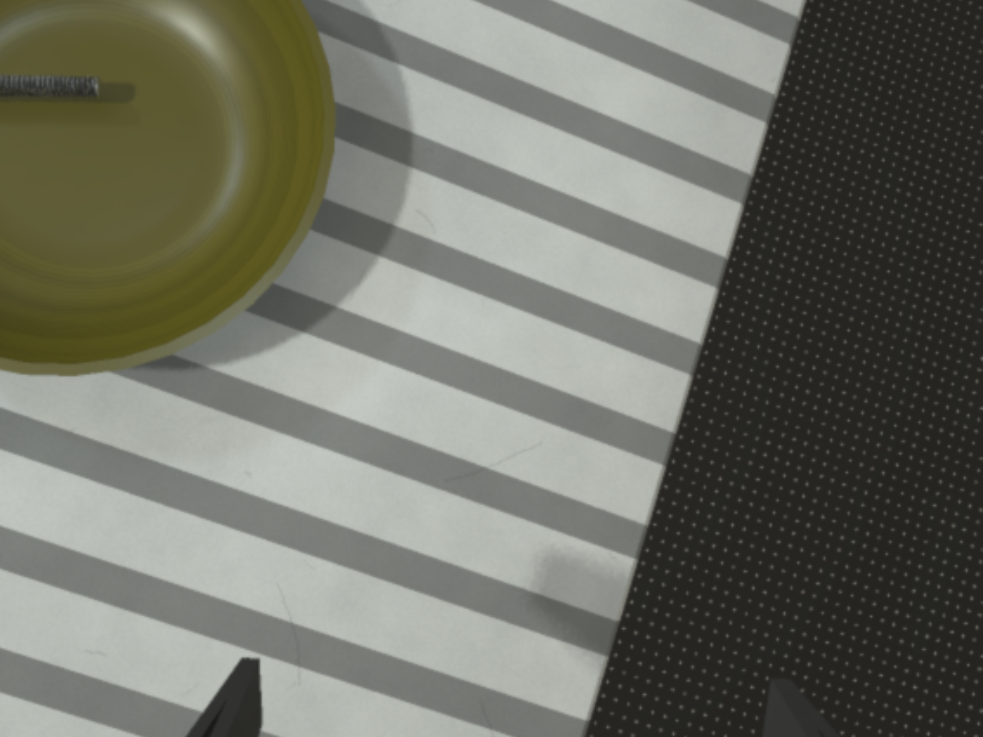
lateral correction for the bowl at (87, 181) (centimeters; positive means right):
-11.6
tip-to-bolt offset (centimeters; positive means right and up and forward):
-13.4, 10.7, 10.1
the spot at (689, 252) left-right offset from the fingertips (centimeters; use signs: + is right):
6.2
